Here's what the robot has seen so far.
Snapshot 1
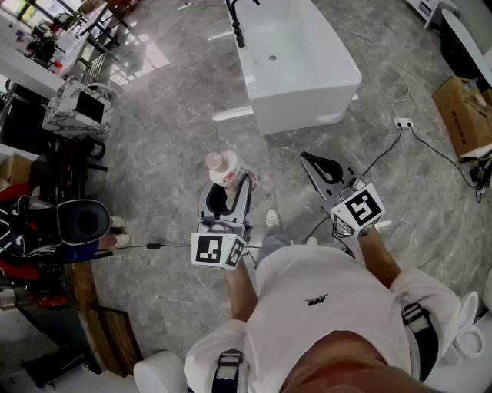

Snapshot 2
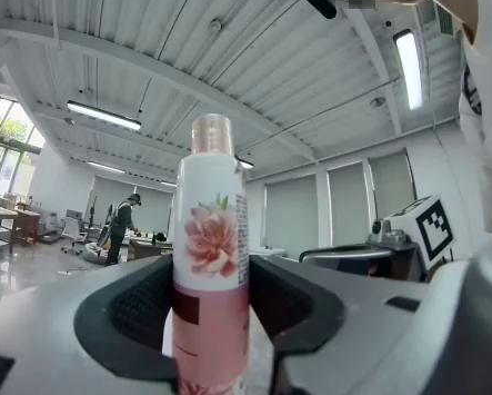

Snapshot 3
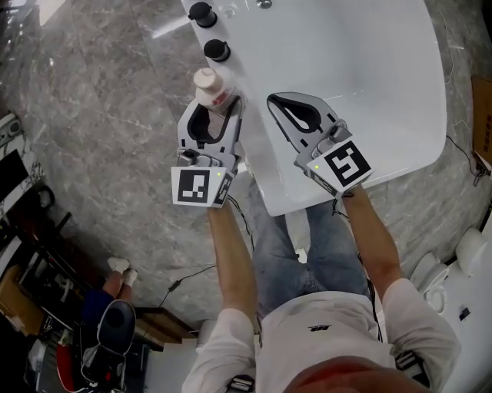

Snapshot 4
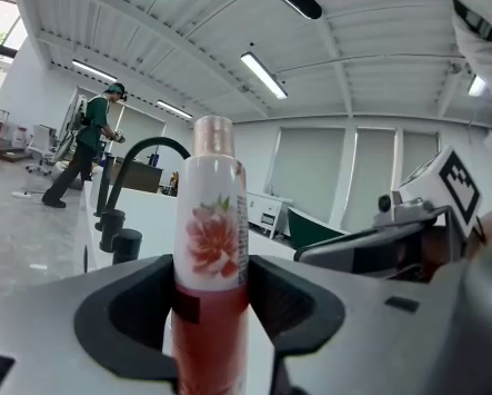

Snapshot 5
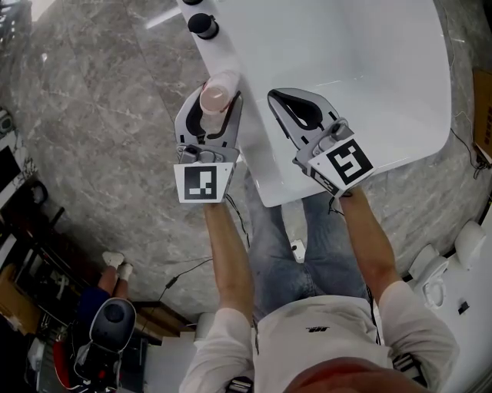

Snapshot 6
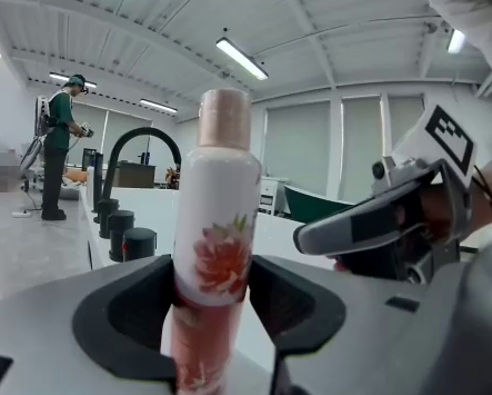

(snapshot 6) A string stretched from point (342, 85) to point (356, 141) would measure 4ft.
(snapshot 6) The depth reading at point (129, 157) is 14ft.
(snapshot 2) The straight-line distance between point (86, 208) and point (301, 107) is 22ft.
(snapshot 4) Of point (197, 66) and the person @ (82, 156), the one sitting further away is point (197, 66).
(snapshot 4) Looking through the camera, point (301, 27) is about 5ft away.
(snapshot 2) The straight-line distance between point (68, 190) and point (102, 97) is 15ft.
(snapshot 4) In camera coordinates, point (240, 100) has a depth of 13ft.
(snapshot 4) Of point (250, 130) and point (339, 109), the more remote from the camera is point (250, 130).
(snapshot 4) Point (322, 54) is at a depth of 7ft.
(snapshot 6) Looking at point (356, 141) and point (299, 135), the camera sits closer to point (356, 141).
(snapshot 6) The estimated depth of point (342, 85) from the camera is 10ft.
